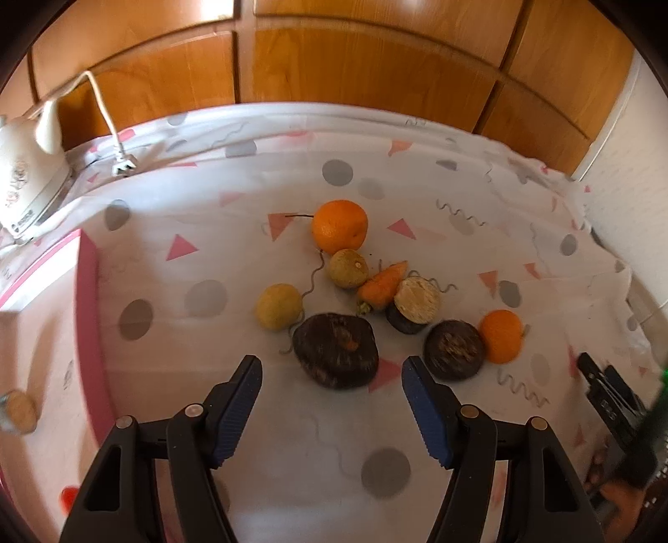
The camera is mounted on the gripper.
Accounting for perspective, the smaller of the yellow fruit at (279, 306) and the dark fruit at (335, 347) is the yellow fruit.
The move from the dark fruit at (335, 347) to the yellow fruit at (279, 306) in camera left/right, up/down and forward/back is 31 mm to the left, 19 mm up and 17 mm forward.
